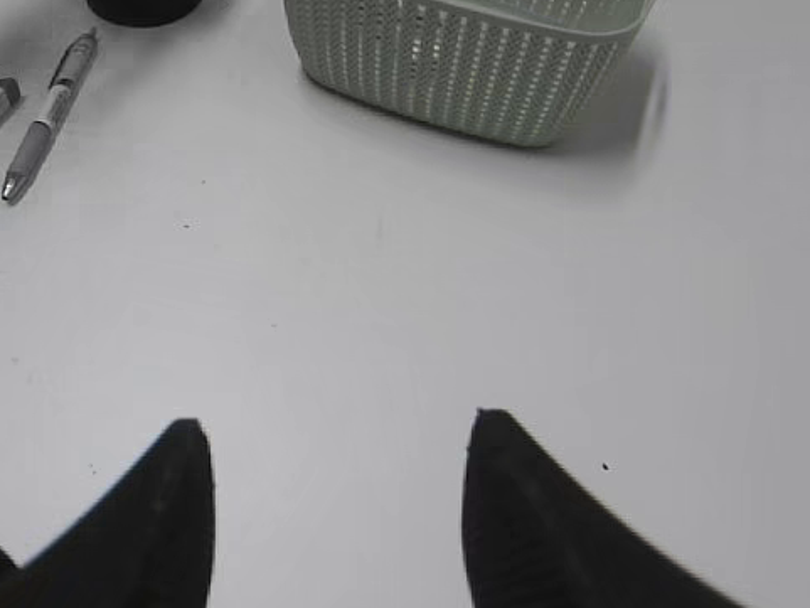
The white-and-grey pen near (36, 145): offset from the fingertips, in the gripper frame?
Left by 16.2 cm; down by 3.4 cm; forward by 35.7 cm.
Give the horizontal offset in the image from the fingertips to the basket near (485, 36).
Right by 7.8 cm.
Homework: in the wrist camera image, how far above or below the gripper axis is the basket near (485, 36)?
Up by 2.5 cm.
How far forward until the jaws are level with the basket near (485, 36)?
Around 33.6 cm.
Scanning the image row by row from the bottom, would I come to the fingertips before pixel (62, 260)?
Yes.
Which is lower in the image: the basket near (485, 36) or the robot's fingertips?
The robot's fingertips.
